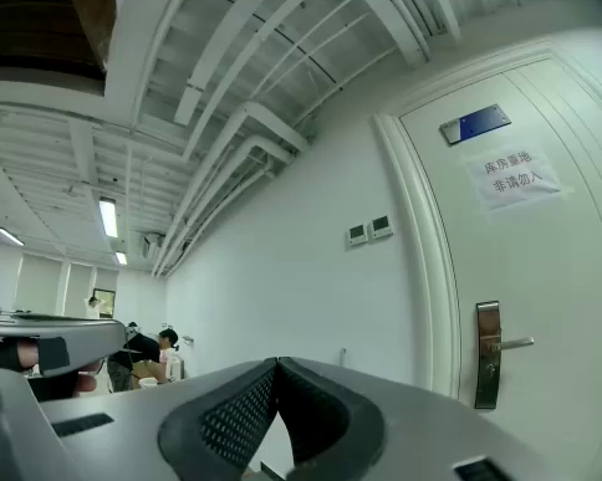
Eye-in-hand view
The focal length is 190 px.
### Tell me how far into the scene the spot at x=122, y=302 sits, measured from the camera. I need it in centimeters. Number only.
339.3

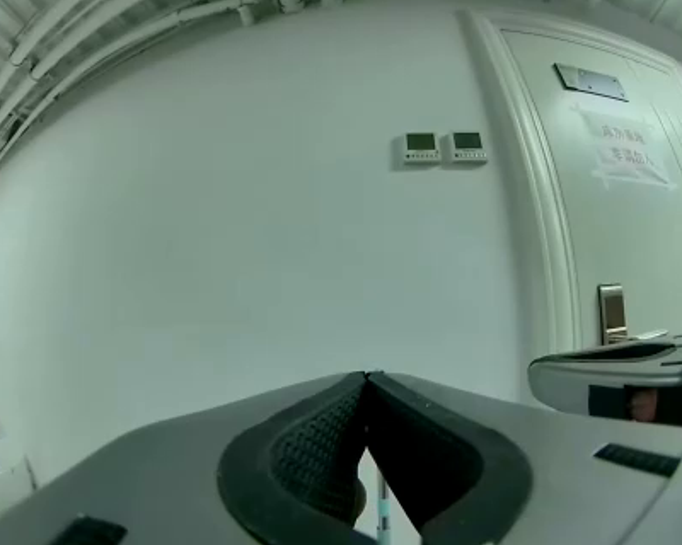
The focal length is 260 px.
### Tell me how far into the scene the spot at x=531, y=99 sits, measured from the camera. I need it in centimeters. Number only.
52.9

